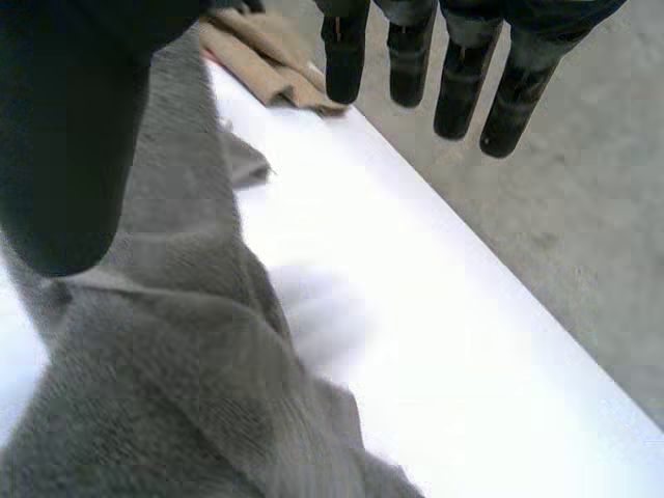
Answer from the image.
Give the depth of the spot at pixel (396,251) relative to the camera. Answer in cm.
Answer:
About 46.3 centimeters
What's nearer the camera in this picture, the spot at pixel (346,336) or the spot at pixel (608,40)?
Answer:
The spot at pixel (346,336)
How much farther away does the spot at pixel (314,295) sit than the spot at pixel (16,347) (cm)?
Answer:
About 14.4 centimeters
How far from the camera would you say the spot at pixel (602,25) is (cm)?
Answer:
About 53.9 centimeters
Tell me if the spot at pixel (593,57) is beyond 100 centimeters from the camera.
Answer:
No
